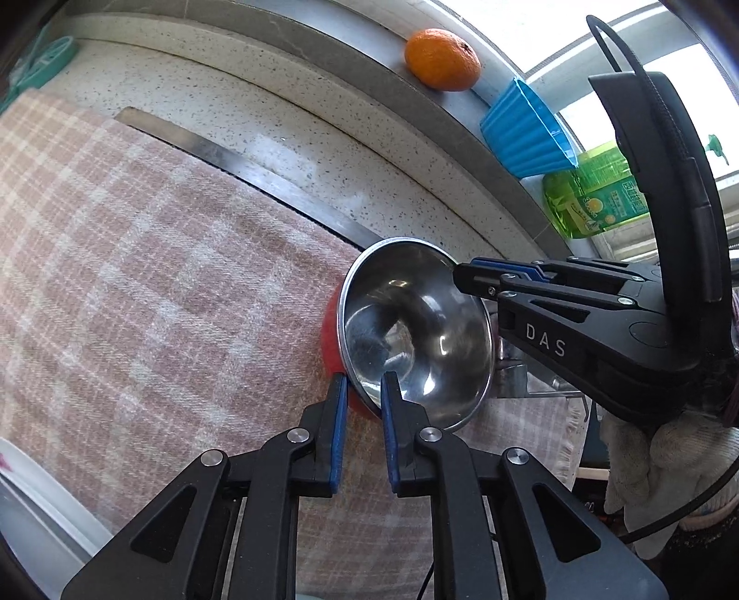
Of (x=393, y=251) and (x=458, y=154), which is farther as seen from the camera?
(x=458, y=154)

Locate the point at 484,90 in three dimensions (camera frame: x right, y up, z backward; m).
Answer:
(0.150, 0.270, -0.254)

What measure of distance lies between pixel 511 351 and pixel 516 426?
0.12m

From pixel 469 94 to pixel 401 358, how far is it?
0.31 meters

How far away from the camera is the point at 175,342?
132 mm

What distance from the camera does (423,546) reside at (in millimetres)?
184

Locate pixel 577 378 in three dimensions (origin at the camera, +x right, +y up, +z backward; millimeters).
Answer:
(63, -21, -65)

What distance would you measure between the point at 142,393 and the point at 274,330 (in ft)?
0.29

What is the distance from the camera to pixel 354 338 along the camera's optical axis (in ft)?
0.58

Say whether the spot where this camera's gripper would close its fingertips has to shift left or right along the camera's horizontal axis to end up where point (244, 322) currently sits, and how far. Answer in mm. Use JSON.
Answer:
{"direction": "left", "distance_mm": 69}

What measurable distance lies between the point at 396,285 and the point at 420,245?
0.03m

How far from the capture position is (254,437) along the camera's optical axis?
0.14 m

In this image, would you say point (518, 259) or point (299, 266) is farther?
point (518, 259)

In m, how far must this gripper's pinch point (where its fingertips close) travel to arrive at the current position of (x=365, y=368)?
0.05

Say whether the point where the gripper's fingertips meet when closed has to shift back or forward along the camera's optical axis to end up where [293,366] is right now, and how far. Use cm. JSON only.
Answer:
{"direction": "forward", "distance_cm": 3.2}

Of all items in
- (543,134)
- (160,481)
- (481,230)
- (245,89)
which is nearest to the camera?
(160,481)

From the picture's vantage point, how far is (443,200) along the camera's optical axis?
302 millimetres

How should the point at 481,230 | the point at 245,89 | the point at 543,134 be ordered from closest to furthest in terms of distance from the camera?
1. the point at 543,134
2. the point at 245,89
3. the point at 481,230

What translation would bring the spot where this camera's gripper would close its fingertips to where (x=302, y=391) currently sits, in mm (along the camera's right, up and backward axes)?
(-37, -16, -32)

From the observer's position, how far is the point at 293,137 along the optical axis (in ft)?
0.75

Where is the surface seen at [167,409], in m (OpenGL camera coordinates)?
(-0.108, -0.056, -0.121)

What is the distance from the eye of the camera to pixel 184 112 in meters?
0.18

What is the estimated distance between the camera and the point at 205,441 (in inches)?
5.02

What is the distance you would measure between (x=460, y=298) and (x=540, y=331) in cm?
10.2

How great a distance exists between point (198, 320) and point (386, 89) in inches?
9.83

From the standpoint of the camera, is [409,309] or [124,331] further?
[409,309]

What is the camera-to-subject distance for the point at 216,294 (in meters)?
0.15
